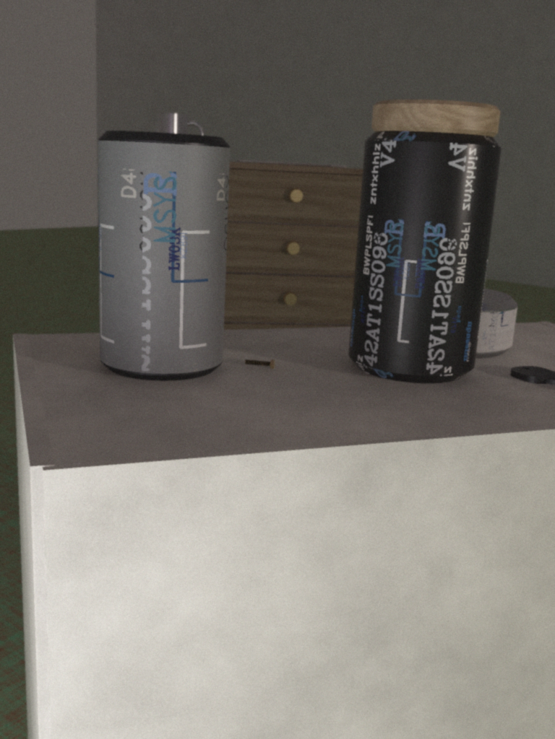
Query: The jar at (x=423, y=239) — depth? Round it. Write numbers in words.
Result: Thirty-nine centimetres
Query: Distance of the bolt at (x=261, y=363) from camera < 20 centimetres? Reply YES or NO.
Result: NO
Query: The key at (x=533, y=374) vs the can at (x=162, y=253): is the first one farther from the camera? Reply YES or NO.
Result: YES
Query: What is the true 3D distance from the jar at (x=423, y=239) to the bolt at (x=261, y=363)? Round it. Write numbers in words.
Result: Eleven centimetres
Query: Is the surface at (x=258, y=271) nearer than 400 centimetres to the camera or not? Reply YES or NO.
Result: YES
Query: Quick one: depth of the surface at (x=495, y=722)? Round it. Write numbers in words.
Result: Thirty-nine centimetres
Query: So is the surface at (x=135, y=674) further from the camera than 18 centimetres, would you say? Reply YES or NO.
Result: YES
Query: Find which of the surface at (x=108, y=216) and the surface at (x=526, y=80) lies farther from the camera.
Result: The surface at (x=526, y=80)
